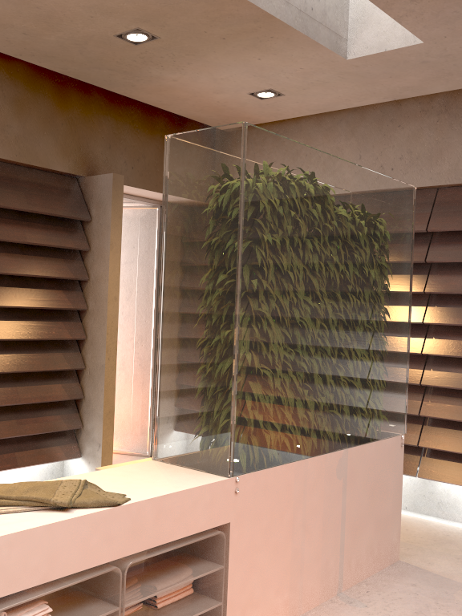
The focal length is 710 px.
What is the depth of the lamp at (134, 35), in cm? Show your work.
Edges: (116, 34), (158, 37)
Real span ≈ 20.7 cm
Span in the image = √((158 - 116)² + (37 - 34)²) = 42 px
Distance from the camera = focal length · real span / span in the image = 710 · 20.7 / 42 = 349.9 cm
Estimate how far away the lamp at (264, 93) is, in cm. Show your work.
Edges: (250, 93), (283, 95)
Real span ≈ 20.3 cm
Span in the image = √((283 - 250)² + (95 - 93)²) = 33 px
Distance from the camera = focal length · real span / span in the image = 710 · 20.3 / 33 = 436.8 cm
